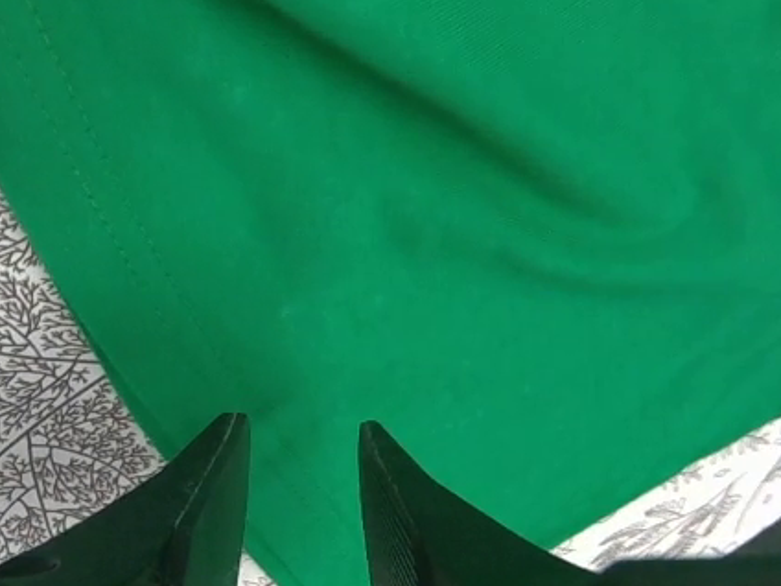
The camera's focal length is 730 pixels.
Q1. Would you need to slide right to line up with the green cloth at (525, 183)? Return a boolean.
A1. True

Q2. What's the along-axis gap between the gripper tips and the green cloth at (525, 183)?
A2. 0.055 metres

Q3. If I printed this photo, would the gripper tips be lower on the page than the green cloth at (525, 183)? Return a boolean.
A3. True

